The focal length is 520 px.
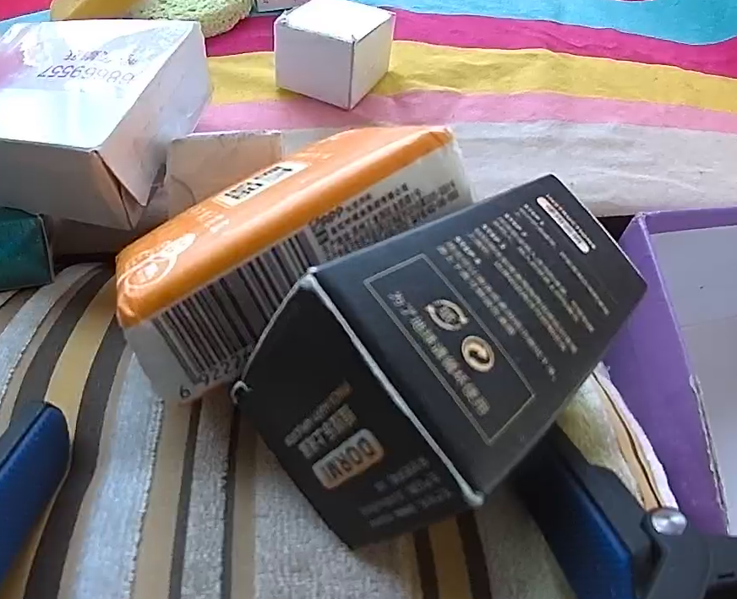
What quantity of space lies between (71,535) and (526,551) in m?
0.084

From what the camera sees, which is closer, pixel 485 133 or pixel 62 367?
pixel 62 367

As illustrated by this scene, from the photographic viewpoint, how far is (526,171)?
0.210m

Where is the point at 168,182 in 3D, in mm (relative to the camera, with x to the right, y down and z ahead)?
(-55, -32, 134)

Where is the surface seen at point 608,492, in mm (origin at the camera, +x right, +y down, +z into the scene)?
(43, 34, 81)

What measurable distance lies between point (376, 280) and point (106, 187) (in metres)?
0.091

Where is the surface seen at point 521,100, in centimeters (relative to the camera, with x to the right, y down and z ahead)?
(7.9, -9.6, 23.8)

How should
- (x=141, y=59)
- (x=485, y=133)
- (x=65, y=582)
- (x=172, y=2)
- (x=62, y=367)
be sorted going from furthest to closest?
(x=172, y=2) → (x=485, y=133) → (x=141, y=59) → (x=62, y=367) → (x=65, y=582)

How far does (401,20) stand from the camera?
10.66 inches

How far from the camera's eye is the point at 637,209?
0.206 m

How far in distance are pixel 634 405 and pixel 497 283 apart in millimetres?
137

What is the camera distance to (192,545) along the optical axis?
0.262 feet

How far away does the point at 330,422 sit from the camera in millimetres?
76

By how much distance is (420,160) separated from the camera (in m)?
0.101

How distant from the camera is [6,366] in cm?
10.7

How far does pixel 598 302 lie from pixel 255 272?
64 mm

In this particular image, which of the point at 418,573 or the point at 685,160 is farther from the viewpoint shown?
the point at 685,160

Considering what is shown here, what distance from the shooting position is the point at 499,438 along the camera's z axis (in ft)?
0.223

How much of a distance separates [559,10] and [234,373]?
34.6 centimetres

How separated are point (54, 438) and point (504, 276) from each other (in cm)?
8.8

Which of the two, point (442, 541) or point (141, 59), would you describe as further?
point (141, 59)

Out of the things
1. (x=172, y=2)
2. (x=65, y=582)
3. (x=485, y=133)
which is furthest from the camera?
(x=172, y=2)

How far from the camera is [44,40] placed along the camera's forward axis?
5.54 inches
